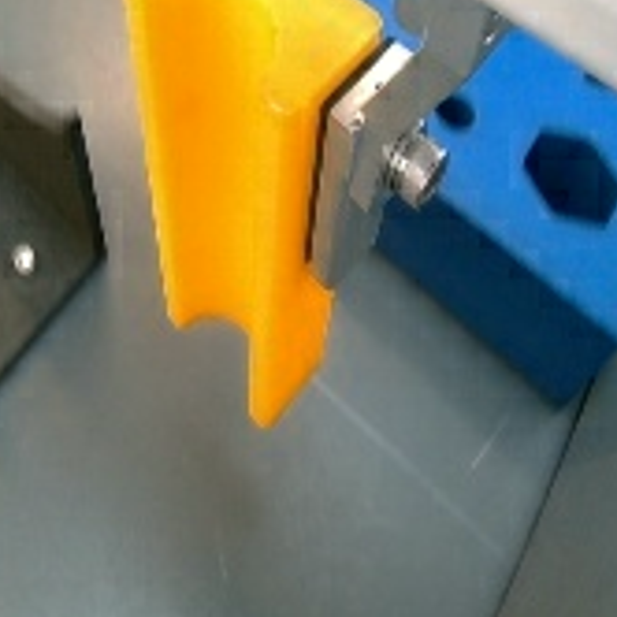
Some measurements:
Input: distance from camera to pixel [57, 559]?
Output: roughly 0.223 m
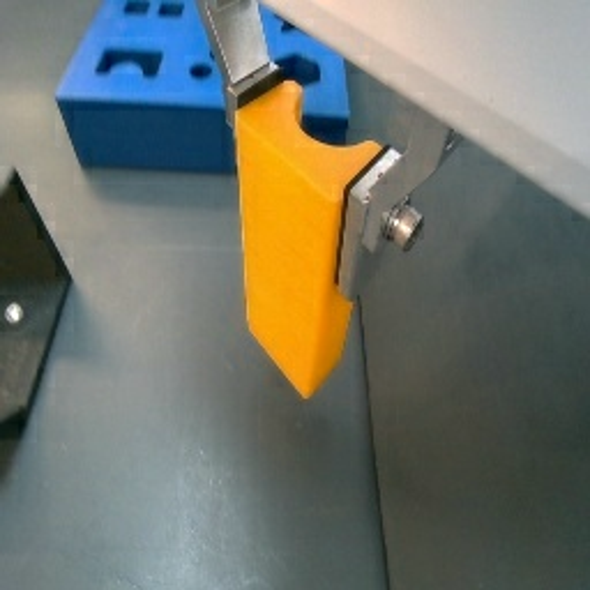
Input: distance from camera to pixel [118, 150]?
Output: roughly 0.302 m
